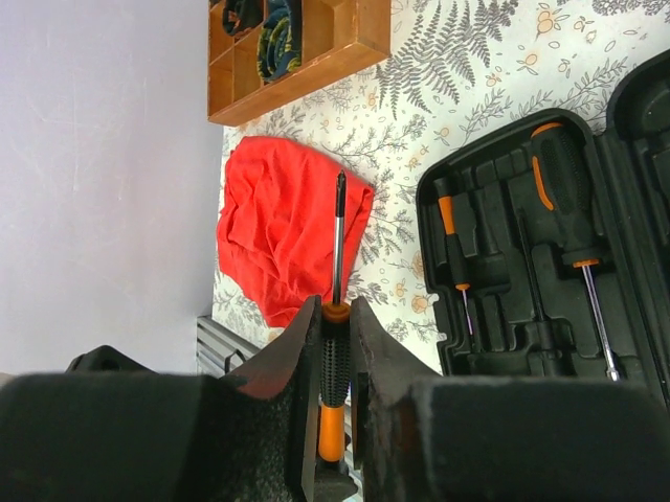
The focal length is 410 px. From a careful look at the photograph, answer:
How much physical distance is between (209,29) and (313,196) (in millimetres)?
367

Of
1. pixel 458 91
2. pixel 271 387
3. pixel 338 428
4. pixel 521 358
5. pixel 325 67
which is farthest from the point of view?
pixel 325 67

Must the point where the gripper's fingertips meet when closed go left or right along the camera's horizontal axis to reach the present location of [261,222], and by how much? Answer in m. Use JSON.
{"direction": "left", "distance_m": 0.104}

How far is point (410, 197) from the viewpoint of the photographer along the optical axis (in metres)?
0.401

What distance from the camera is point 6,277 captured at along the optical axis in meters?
0.588

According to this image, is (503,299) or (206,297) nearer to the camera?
(503,299)

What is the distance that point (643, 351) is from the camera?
0.236 metres

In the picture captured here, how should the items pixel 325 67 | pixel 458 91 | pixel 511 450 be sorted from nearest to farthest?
pixel 511 450, pixel 458 91, pixel 325 67

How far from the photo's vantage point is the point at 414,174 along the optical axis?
39.7 centimetres

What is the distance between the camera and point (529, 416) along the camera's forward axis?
0.032 m

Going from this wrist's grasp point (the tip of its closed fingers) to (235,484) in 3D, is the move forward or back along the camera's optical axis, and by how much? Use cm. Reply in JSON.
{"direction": "back", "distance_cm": 10.6}

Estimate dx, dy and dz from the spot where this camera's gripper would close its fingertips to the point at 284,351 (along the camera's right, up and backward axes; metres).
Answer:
(-0.012, -0.003, 0.056)

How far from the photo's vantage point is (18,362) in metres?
0.612

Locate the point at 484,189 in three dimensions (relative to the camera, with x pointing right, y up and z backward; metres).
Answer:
(0.112, 0.051, -0.315)

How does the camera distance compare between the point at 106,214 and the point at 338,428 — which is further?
the point at 106,214

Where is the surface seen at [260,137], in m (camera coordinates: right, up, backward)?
(-0.110, 0.165, -0.572)

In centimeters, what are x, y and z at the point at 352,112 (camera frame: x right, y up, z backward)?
(1.5, 16.2, -46.2)

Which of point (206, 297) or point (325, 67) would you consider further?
point (206, 297)

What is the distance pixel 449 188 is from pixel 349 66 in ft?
0.652

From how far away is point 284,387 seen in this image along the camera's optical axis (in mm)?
69

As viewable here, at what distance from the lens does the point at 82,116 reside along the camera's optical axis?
0.613 metres

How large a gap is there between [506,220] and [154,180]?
0.597m

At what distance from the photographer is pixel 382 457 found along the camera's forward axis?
0.193 ft

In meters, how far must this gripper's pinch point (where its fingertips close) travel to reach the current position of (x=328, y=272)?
0.309

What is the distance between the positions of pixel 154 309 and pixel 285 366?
2.379 feet

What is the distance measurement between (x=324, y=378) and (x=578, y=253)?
19.7 cm

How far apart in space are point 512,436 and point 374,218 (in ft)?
1.352
